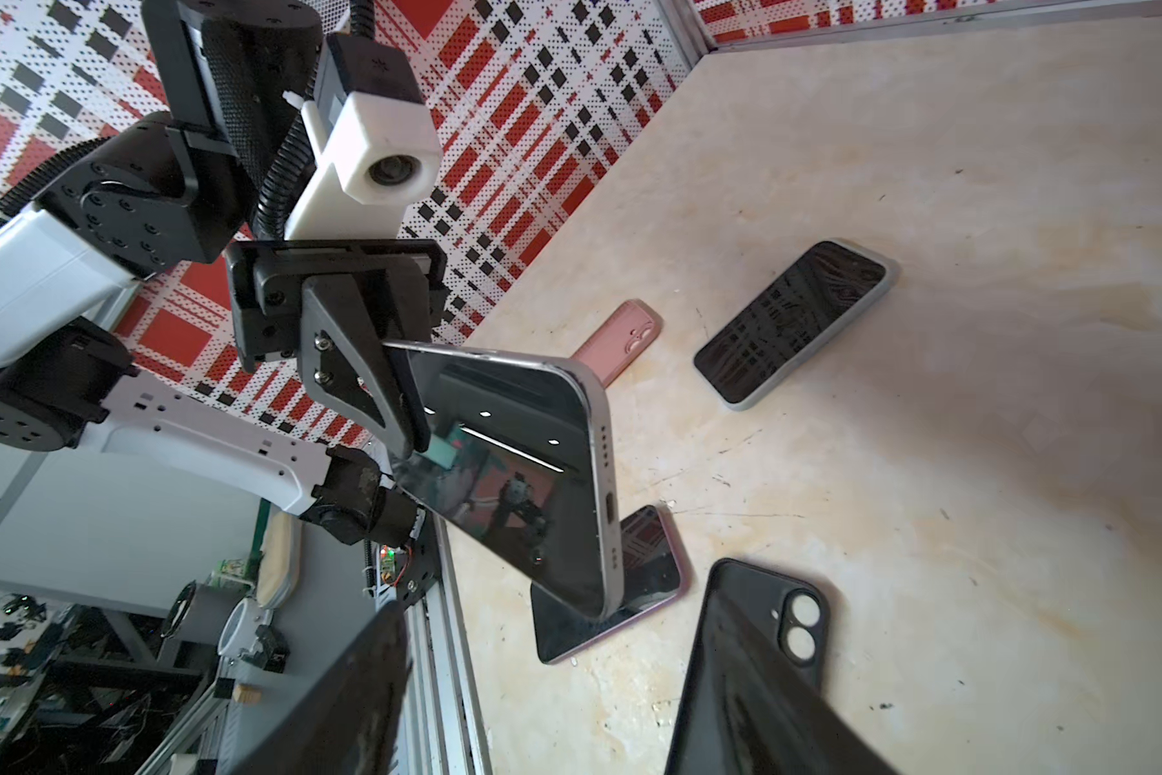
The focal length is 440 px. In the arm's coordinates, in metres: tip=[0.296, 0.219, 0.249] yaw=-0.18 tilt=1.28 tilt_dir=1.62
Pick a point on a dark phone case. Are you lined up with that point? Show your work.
Dark phone case: pixel (764, 590)
Going straight down, the gripper lands at: (819, 723)
Offset right in the image ≈ -0.007 m
Offset up in the image ≈ 0.065 m
Image right, in the arm's axes = (cos(yaw), sin(yaw)) = (cos(-0.18), sin(-0.18)) = (0.984, -0.179)
Image up, in the arm's axes = (-sin(yaw), cos(yaw)) = (0.179, 0.984)
Move = offset right * image right + offset up * image up = -0.007 * (0.984, -0.179) + 0.065 * (0.179, 0.984) = (0.005, 0.065) m
Target = tip + move = (0.296, 0.219) + (0.005, 0.065) = (0.301, 0.284) m
Distance to move = sqrt(0.005^2 + 0.065^2) = 0.065 m
Lined up (within 0.02 m)? 0.065 >= 0.02, so no
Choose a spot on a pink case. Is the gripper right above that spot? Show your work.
Pink case: pixel (630, 329)
Going straight down, the gripper lands at: (819, 723)
Offset right in the image ≈ -0.062 m
Offset up in the image ≈ 0.337 m
Image right, in the arm's axes = (cos(yaw), sin(yaw)) = (cos(-0.18), sin(-0.18)) = (0.984, -0.179)
Image up, in the arm's axes = (-sin(yaw), cos(yaw)) = (0.179, 0.984)
Move = offset right * image right + offset up * image up = -0.062 * (0.984, -0.179) + 0.337 * (0.179, 0.984) = (-0.001, 0.343) m
Target = tip + move = (0.296, 0.219) + (-0.001, 0.343) = (0.295, 0.562) m
Distance to move = sqrt((-0.001)^2 + 0.343^2) = 0.343 m
Lined up (within 0.02 m)? 0.343 >= 0.02, so no
